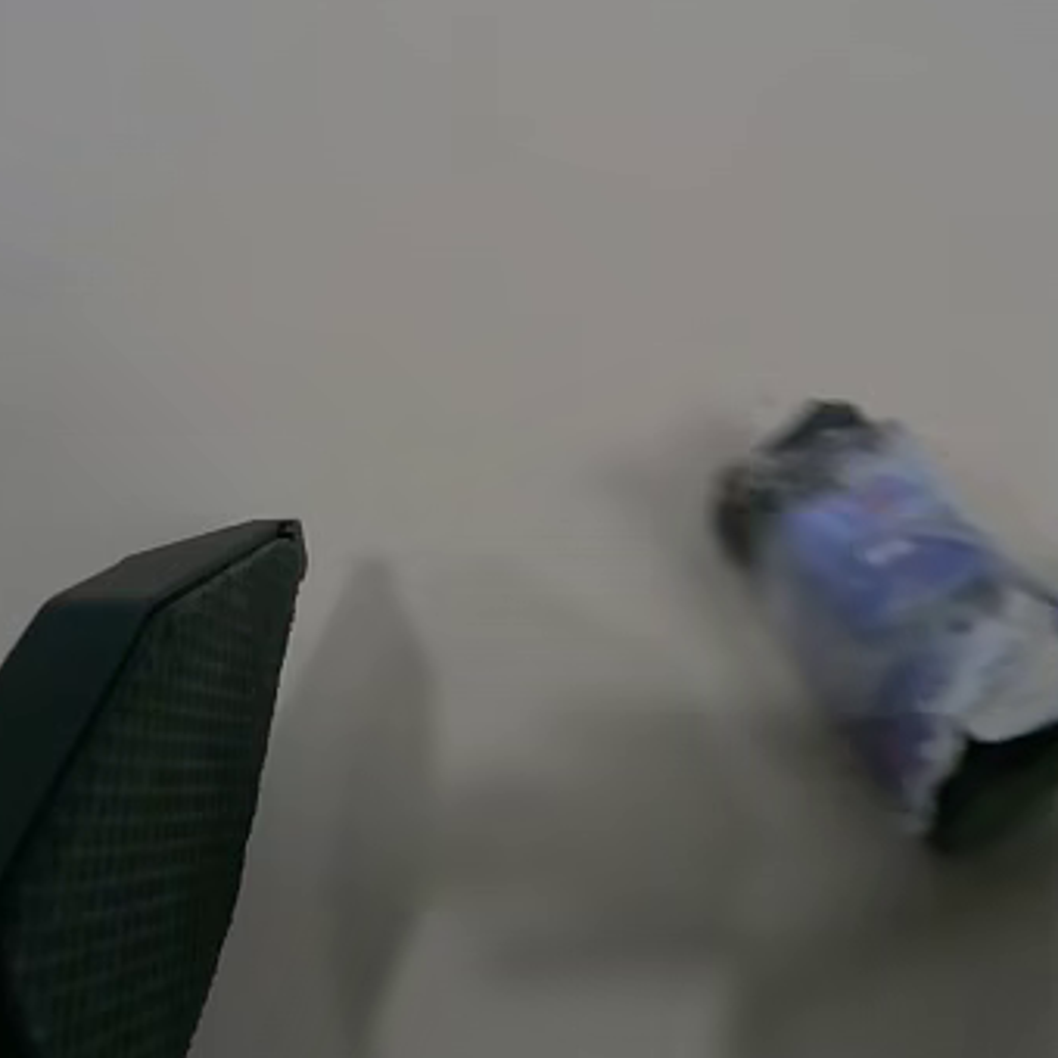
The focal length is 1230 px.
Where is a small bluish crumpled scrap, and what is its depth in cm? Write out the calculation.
Position in the image: (916, 620)
Edges: (780, 429), (1049, 788)
Apparent size = √((1049 − 780)² + (788 − 429)²) = 449 px
Real size ≈ 3.5 cm
Distance from the camera = focal length × real size ÷ apparent size = 1230 × 3.5 ÷ 449 = 9.6 cm
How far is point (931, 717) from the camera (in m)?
0.088
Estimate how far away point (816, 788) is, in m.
0.103
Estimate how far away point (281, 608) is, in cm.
9.2
